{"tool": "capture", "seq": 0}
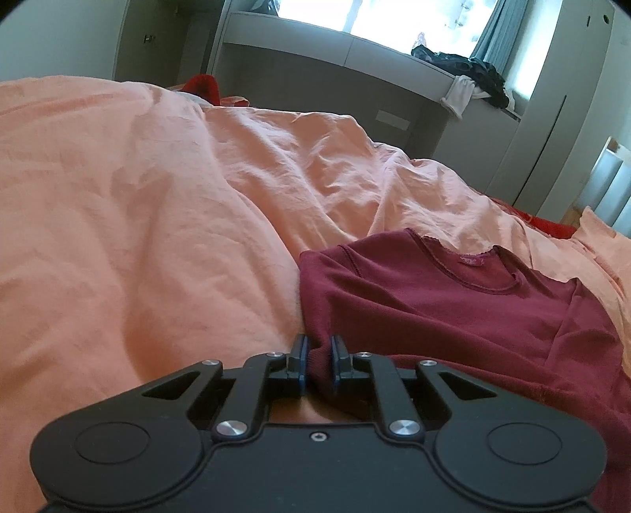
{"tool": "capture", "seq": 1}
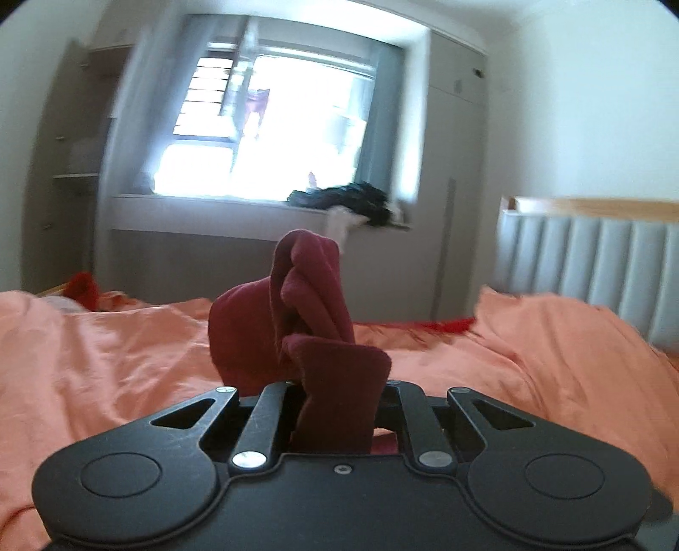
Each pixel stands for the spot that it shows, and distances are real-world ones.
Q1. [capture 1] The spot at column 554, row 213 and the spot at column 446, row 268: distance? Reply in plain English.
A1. About 94.4 centimetres, straight-line.

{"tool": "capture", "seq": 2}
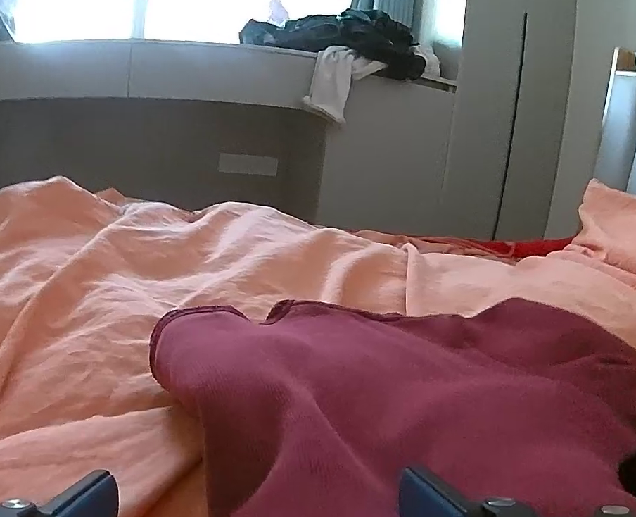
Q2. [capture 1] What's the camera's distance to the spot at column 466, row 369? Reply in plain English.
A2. About 59.0 centimetres.

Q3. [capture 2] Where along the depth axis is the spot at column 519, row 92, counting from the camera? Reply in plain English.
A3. Close to 196.7 centimetres.

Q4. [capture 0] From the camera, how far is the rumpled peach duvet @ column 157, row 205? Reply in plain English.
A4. About 22.0 centimetres.

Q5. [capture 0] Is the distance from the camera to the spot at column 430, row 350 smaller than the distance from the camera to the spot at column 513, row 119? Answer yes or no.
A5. yes

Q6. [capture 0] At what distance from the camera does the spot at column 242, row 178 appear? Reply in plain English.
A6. 37.4 centimetres.

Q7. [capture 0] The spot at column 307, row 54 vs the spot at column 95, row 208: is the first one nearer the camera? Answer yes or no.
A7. no

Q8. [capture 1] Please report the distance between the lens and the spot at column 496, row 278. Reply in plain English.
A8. Close to 156.7 centimetres.

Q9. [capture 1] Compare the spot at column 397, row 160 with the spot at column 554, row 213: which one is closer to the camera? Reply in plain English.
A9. That would be the spot at column 554, row 213.

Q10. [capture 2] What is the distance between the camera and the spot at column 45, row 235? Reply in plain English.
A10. It's 54.2 centimetres away.

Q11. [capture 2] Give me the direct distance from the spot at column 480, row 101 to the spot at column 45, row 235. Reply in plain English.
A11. About 177.9 centimetres apart.

